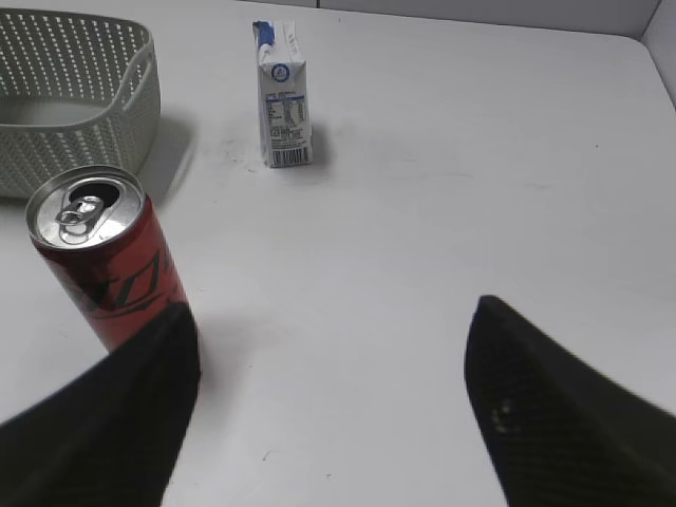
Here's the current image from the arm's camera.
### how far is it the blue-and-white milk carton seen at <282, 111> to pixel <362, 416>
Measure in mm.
The blue-and-white milk carton seen at <282, 111> and pixel <362, 416> are 252 millimetres apart.

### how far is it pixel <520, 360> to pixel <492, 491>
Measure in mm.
Pixel <520, 360> and pixel <492, 491> are 247 millimetres apart.

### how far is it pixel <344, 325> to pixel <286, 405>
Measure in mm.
Pixel <344, 325> and pixel <286, 405> are 70 millimetres apart.

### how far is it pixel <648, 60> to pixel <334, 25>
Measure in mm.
Pixel <648, 60> and pixel <334, 25> are 384 millimetres apart.

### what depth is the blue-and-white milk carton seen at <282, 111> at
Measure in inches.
The camera sees the blue-and-white milk carton seen at <282, 111> at a depth of 17.2 inches.

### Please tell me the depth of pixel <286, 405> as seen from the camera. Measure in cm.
The depth of pixel <286, 405> is 33.5 centimetres.

